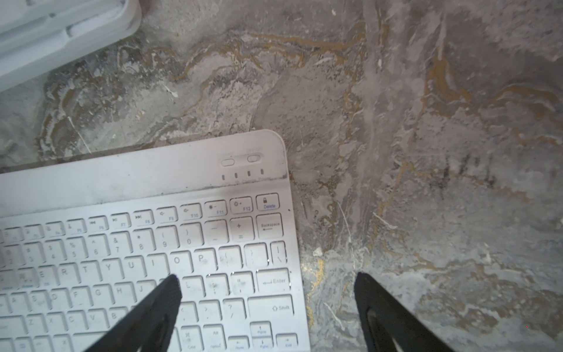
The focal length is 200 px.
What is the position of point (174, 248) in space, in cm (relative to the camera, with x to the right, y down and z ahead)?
(-6.6, 4.8, 13.5)

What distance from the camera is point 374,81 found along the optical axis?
0.377ft

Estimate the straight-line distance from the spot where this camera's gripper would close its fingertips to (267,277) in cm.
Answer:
3.8

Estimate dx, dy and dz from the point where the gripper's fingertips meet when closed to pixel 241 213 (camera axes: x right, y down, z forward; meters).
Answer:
(-0.019, -0.026, 0.034)

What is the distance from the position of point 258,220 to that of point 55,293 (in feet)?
0.530

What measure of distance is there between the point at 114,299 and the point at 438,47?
259mm

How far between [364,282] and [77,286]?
194 millimetres

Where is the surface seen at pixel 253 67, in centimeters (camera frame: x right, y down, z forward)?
(-1.0, -6.0, 12.0)

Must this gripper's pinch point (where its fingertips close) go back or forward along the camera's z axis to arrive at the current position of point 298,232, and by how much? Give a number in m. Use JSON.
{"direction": "forward", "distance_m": 0.032}

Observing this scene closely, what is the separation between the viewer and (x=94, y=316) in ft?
0.475

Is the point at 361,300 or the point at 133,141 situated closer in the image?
the point at 361,300

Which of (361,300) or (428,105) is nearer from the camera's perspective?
(361,300)

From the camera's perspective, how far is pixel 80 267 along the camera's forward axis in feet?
0.463

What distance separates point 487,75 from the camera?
0.363 feet

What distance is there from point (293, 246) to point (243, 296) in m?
0.049

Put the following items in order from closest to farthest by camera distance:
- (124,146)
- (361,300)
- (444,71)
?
1. (361,300)
2. (444,71)
3. (124,146)

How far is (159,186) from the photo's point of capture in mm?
131

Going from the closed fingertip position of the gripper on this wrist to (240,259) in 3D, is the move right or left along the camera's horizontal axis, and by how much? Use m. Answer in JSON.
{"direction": "left", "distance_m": 0.021}

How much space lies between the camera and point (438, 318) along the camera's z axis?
12.6 cm

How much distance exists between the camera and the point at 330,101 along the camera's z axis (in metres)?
0.118

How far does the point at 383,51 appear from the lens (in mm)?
113

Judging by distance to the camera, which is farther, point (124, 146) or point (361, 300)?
point (124, 146)

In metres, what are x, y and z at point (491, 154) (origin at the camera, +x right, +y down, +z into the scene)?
(0.127, -0.010, 0.113)

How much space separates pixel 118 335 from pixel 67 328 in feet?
0.490

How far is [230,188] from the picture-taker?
12.6 cm

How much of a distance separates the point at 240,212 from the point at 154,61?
0.345ft

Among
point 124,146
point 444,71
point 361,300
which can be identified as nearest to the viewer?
point 361,300
